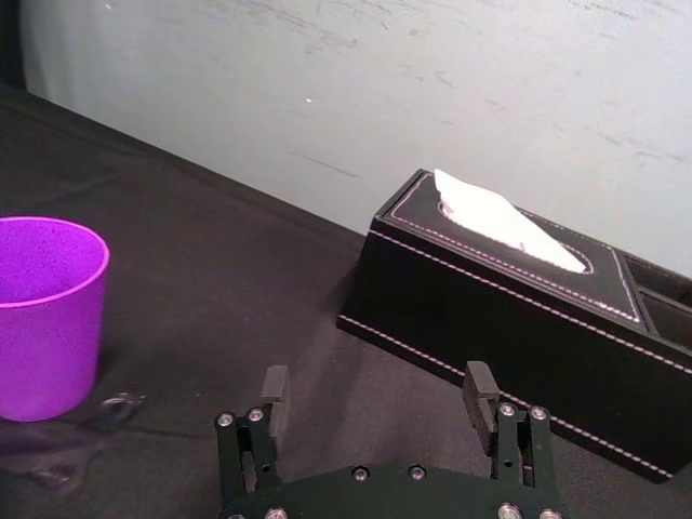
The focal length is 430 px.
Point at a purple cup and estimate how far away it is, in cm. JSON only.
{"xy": [43, 314], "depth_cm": 16.1}
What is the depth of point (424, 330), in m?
0.289
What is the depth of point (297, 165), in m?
0.724
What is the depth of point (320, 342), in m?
0.299
